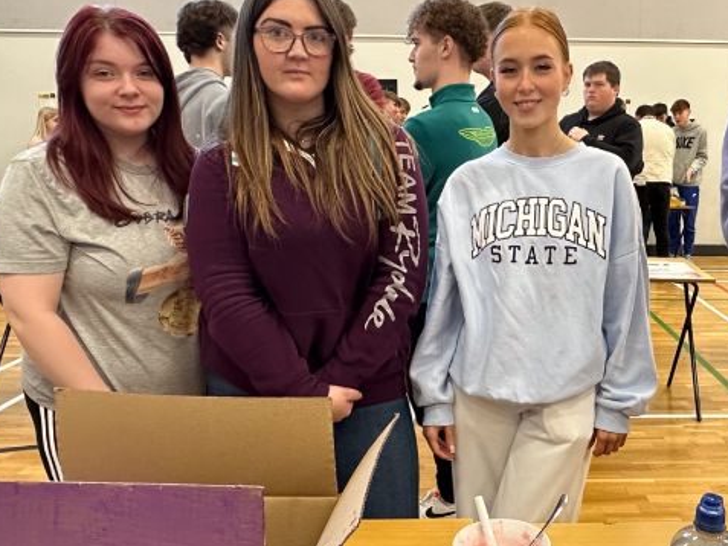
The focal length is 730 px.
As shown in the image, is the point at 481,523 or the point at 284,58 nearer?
the point at 481,523

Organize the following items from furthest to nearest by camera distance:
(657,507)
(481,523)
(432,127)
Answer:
(657,507), (432,127), (481,523)

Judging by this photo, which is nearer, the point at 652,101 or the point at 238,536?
the point at 238,536

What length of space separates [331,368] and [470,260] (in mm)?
365

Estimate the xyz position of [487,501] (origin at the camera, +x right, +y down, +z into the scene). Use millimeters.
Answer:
(291, 532, 1658)

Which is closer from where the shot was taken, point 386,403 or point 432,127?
point 386,403

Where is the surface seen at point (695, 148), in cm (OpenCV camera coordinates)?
(365, -138, 756)

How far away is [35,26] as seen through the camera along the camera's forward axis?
8.91 m

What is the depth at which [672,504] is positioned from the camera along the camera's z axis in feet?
8.71

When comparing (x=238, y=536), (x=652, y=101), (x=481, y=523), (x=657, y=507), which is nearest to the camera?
(x=238, y=536)

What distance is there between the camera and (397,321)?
1.53 metres

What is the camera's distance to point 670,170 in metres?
6.95

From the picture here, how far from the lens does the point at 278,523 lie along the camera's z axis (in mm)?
912

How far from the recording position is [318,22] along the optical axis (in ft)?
4.72

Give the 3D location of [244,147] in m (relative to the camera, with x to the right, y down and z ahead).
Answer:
(-0.21, -0.24, 1.45)

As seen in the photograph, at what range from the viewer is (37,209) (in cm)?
152

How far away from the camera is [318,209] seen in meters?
1.45

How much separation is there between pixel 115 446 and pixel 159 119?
0.86 meters

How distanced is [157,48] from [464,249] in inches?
28.8

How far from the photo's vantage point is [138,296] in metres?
1.56

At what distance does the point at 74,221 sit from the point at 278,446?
81cm

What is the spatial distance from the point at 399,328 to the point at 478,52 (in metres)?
1.13

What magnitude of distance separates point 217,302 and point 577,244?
0.72 metres
